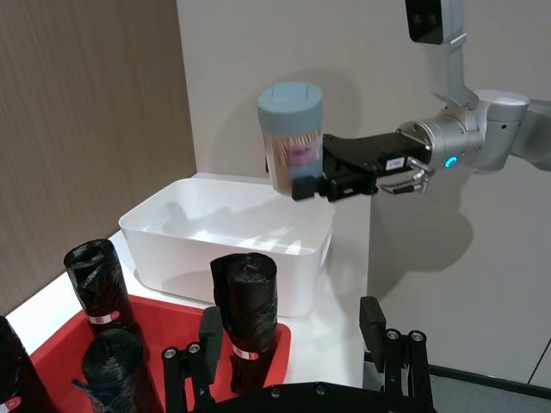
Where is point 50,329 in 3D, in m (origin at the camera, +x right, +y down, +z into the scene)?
(-0.310, 0.175, 0.460)

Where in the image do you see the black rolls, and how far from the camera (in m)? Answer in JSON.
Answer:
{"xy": [245, 319], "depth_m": 0.303}

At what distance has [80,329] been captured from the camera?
1.223 ft

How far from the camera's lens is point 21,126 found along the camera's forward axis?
479 millimetres

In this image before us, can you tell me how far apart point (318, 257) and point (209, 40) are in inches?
25.72

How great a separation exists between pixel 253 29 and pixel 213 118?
242 millimetres

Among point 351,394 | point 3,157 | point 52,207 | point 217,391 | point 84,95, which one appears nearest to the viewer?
point 351,394

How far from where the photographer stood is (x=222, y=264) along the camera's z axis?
1.012ft

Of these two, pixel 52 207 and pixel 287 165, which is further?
pixel 52 207

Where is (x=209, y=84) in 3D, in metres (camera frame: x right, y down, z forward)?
(-0.173, -0.304, 0.873)

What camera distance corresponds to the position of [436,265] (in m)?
0.956

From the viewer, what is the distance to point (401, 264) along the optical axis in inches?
38.64

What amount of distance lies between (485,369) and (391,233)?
0.563 meters

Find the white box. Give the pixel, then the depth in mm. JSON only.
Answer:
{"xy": [182, 260], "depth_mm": 460}

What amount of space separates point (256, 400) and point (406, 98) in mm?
781

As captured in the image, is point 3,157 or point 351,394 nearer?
point 351,394

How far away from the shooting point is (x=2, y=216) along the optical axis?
0.463 metres

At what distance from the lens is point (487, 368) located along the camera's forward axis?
1054mm

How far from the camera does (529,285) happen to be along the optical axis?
2.998 feet
